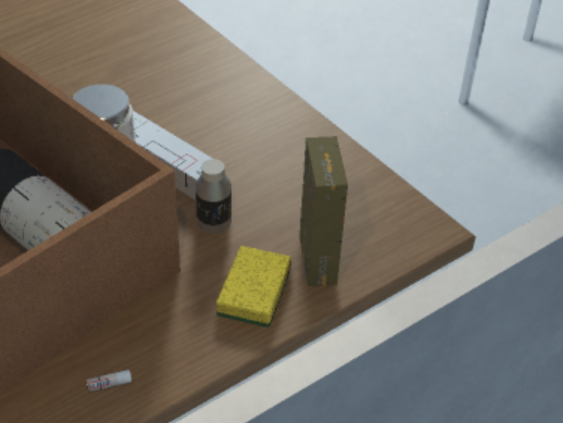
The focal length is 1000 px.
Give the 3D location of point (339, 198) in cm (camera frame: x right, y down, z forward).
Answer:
(6.7, -1.5, 116.2)

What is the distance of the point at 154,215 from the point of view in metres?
1.17

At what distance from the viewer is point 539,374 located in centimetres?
71.6

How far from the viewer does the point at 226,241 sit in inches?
51.74

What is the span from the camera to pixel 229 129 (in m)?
1.49

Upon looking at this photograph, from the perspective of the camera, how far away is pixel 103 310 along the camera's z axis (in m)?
1.19

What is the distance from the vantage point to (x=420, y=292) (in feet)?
1.84

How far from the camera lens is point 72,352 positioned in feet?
3.83

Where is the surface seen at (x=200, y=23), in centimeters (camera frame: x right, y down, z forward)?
(-13.6, -31.6, 169.4)

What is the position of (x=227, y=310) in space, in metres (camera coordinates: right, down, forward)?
(-0.065, 0.119, 1.205)

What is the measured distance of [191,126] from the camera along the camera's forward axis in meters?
1.49

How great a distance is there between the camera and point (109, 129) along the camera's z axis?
1.21m
